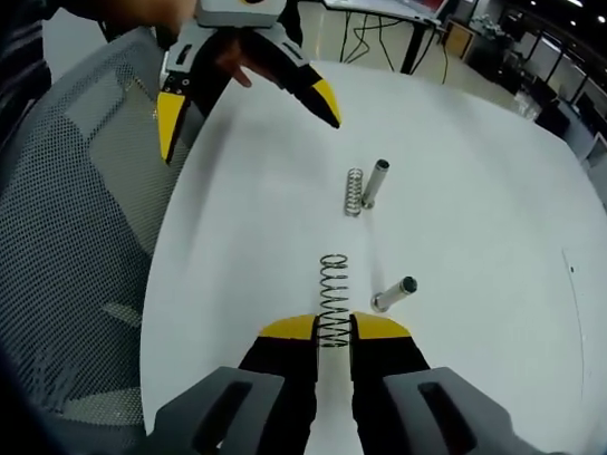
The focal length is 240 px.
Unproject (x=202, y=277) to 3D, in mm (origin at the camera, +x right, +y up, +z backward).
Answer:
(-87, -43, -188)

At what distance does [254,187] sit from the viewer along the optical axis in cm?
23.7

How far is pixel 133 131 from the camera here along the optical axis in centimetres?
20.0

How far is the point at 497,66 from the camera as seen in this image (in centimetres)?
247.9

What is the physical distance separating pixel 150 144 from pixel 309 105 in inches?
7.55

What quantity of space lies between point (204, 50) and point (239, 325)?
0.753 feet

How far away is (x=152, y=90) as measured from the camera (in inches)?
8.40

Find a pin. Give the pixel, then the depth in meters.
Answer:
[394,296], 0.148 meters

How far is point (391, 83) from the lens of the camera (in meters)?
0.393

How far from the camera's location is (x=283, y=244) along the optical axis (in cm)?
20.8

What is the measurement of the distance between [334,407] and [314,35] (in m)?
3.412

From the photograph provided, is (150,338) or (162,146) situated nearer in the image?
(162,146)

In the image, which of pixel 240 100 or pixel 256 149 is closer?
pixel 256 149

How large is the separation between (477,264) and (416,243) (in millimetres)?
80

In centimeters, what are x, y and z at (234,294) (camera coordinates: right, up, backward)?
(-5.6, -5.5, -18.3)

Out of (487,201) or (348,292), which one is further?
(487,201)

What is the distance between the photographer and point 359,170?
0.253 m

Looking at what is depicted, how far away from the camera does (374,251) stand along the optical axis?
0.684ft
